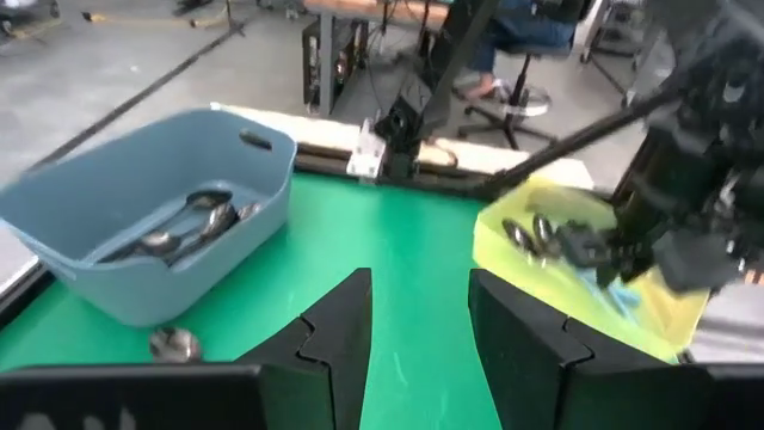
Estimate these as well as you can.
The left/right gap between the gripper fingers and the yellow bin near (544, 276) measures 6.8 inches right.
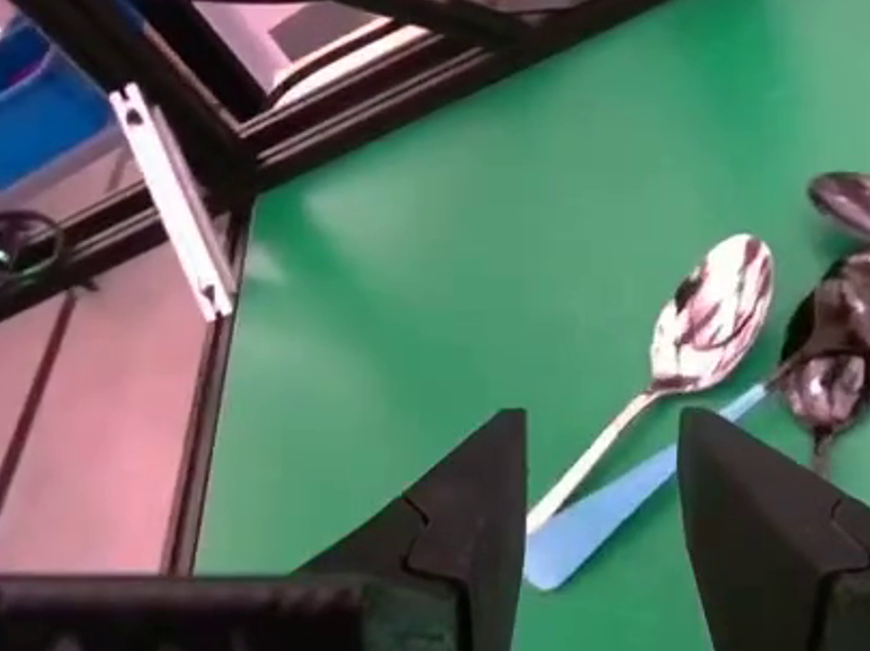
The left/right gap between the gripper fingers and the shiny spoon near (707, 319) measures 2.2 inches right.
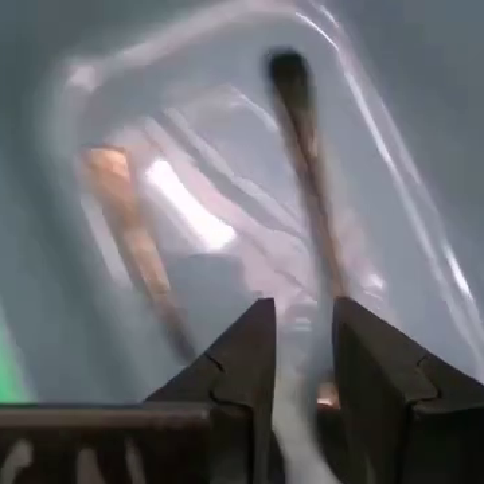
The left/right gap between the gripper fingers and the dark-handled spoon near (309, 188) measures 0.5 inches right.
